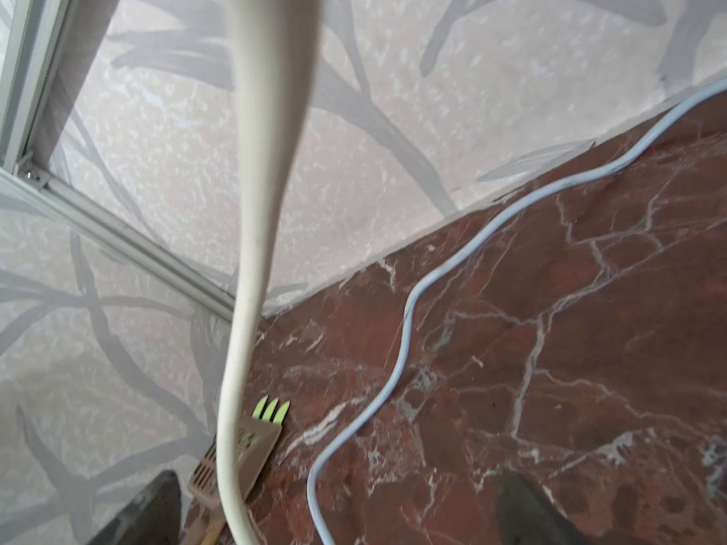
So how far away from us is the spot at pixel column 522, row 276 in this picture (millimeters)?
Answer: Roughly 305 mm.
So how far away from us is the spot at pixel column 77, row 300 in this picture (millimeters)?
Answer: Roughly 471 mm.
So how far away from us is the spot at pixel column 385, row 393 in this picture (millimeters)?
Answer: Roughly 328 mm.
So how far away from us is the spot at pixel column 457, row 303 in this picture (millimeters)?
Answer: Roughly 335 mm.
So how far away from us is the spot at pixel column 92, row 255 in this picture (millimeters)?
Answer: Roughly 502 mm.
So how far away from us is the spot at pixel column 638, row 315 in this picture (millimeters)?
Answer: Roughly 234 mm.
